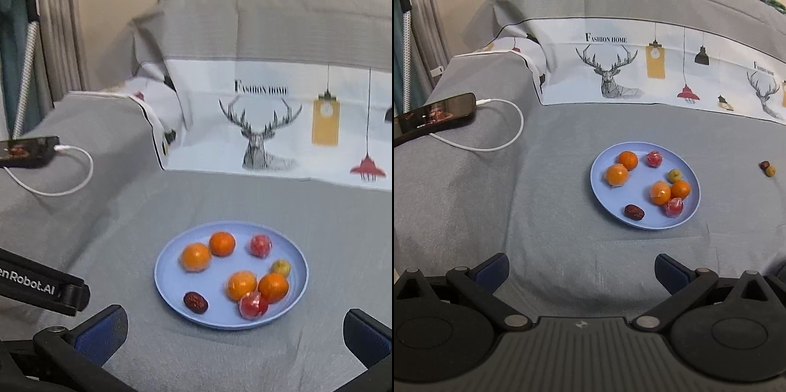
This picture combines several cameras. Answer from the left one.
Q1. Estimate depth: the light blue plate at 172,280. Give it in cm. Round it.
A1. 43

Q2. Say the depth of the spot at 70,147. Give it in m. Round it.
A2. 0.46

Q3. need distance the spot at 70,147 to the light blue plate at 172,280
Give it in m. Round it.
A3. 0.24

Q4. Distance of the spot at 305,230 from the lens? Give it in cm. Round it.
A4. 51

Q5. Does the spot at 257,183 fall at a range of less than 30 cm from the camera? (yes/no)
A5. No

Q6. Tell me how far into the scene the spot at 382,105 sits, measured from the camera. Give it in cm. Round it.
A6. 65

